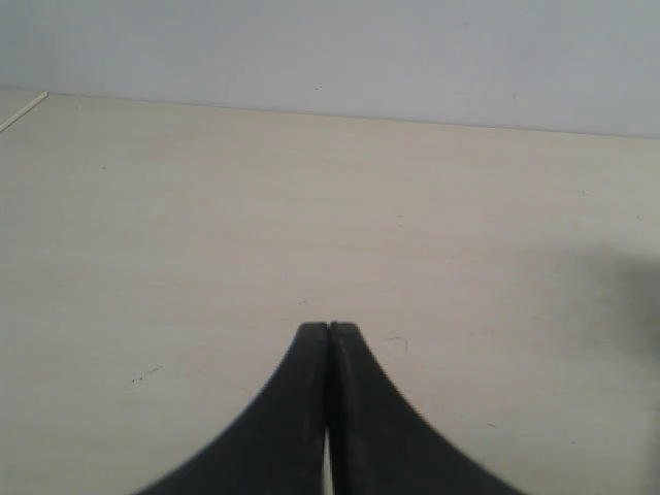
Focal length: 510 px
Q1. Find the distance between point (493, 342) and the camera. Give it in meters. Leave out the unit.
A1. 0.357

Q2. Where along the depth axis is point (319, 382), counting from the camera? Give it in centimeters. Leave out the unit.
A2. 8.9

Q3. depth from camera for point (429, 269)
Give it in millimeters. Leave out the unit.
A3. 418

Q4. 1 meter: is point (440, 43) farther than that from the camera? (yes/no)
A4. No

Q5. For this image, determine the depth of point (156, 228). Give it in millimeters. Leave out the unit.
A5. 438

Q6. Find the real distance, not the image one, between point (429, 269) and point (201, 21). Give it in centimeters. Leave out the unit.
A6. 38.4

